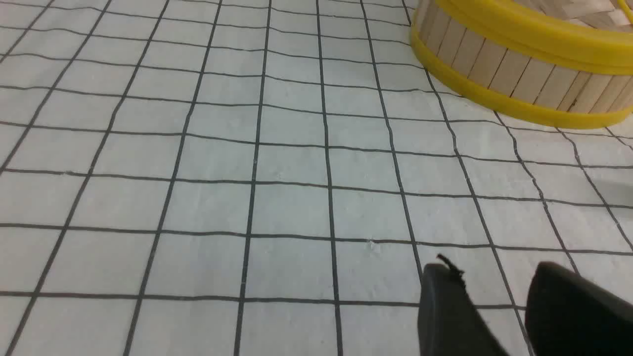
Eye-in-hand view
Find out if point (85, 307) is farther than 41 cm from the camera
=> no
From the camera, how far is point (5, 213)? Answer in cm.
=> It's 23.6 cm away.
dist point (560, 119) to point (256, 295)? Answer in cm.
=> 28.5 cm or so.
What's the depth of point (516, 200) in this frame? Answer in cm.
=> Around 29.9 cm.
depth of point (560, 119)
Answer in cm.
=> Around 36.1 cm.
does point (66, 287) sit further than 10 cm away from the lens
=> yes
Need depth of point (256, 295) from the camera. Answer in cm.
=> Its depth is about 22.4 cm.
